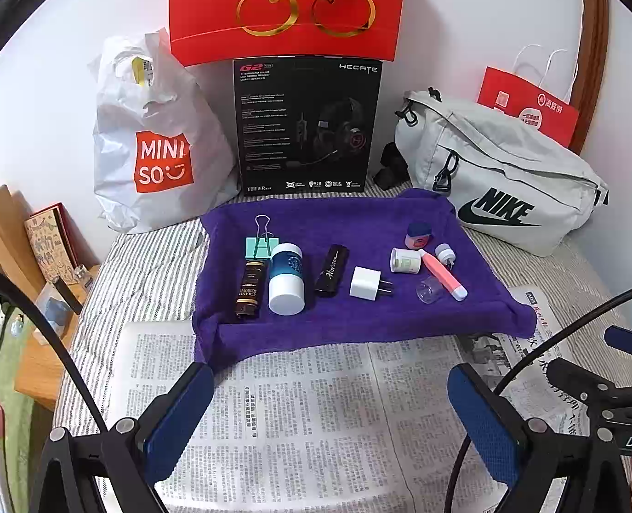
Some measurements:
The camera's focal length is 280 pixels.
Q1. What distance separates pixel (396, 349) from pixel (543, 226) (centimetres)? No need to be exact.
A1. 33 centimetres.

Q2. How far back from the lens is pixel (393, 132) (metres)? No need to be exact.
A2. 0.51 metres.

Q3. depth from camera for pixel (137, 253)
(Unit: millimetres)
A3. 363 millimetres.

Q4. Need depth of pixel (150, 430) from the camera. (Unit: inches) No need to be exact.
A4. 2 inches.

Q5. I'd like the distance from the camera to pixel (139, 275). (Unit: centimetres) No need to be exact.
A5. 33 centimetres.

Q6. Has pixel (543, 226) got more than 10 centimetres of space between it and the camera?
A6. Yes.

